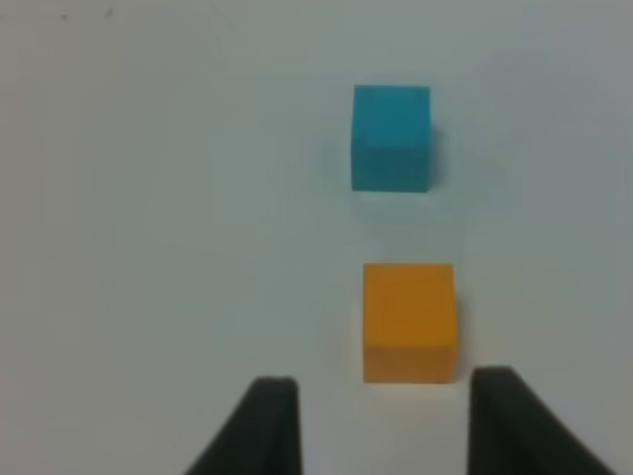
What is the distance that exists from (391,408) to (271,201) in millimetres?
128

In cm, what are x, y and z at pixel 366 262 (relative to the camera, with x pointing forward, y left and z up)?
(41.4, -2.5, -1.2)

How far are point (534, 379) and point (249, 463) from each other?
305 millimetres

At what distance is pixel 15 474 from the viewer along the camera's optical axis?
0.355 metres

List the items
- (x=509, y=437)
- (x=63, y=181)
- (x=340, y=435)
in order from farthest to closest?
(x=63, y=181) → (x=340, y=435) → (x=509, y=437)

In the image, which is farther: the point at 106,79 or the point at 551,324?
the point at 106,79

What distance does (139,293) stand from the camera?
40.5cm

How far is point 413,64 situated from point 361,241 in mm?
135

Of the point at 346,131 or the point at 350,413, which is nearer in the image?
the point at 350,413

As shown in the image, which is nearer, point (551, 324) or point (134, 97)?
point (551, 324)

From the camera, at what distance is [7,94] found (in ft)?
1.580

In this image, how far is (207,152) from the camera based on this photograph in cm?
45.7

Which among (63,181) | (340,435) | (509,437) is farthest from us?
(63,181)

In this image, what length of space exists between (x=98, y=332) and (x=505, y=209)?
210mm

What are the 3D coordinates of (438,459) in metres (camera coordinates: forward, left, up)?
(0.358, -0.051, -0.093)

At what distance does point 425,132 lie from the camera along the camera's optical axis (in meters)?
0.407

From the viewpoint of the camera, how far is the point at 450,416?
36.8 centimetres

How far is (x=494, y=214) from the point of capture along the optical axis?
0.431m

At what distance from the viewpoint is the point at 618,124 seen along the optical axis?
0.467 metres

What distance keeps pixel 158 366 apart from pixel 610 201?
24.3 cm

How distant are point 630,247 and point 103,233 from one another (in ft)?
0.867

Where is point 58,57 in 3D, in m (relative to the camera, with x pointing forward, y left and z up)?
(0.499, 0.152, 0.106)

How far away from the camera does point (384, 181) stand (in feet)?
1.411
